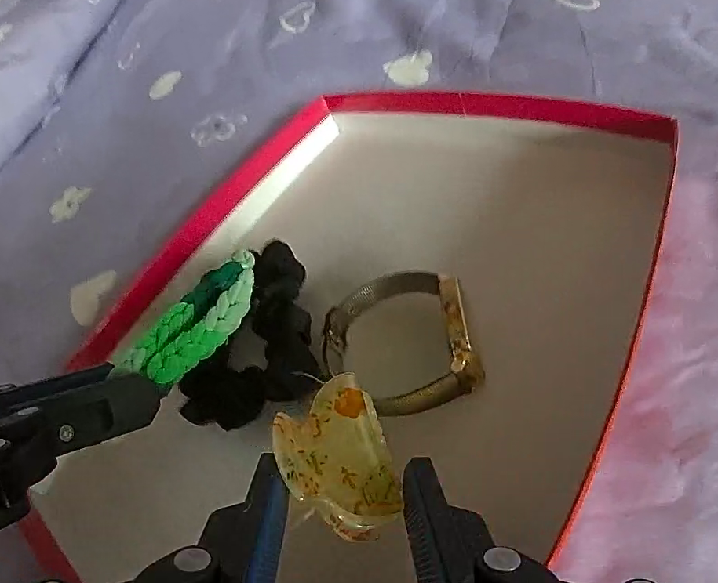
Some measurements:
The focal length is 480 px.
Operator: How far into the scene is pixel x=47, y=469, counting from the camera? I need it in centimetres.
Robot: ~10.1 cm
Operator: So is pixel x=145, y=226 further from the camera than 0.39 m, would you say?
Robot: no
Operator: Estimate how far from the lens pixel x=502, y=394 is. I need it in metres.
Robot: ~0.149 m
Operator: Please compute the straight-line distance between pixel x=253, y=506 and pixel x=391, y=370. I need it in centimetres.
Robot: ~8.9 cm
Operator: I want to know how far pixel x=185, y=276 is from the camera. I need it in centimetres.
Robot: ~23.8 cm
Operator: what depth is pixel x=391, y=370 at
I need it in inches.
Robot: ~6.7 in
